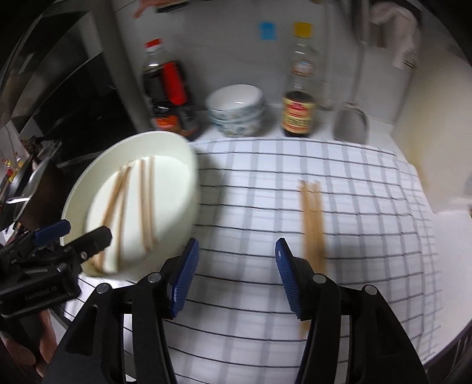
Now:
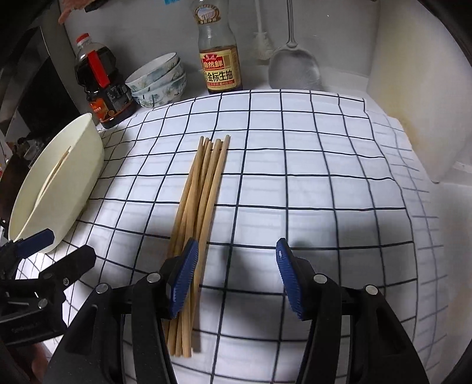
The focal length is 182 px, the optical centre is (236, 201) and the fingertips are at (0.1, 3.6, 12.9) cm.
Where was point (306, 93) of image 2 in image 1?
[361, 148]
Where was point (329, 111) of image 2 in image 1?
[375, 163]
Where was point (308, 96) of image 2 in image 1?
[362, 150]
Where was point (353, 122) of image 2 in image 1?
[390, 172]
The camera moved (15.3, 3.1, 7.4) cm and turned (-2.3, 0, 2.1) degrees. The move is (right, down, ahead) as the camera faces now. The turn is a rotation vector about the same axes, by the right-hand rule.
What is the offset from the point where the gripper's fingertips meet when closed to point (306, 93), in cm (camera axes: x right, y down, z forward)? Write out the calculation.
In image 1: (361, 148)
Lens distortion: too large to triangulate
Depth: about 23.0 cm
Right of the camera: about 10.7 cm
Down from the camera: about -16.7 cm
From the fingertips = (right, down, depth) - fingertips = (10.7, -16.7, 23.0) - (0.1, 3.6, 12.9) = (10.6, -20.3, 10.1) cm
Would the fingertips close on that exact spot? no
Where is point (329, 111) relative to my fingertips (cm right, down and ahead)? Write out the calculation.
In image 1: (375, 163)
Lens distortion: too large to triangulate
Depth: about 22.2 cm
Right of the camera: about 13.8 cm
Down from the camera: about -13.5 cm
From the fingertips = (right, down, depth) - fingertips = (13.8, -13.5, 22.2) - (0.1, 3.6, 12.9) = (13.7, -17.1, 9.3) cm
Would the fingertips close on that exact spot? no
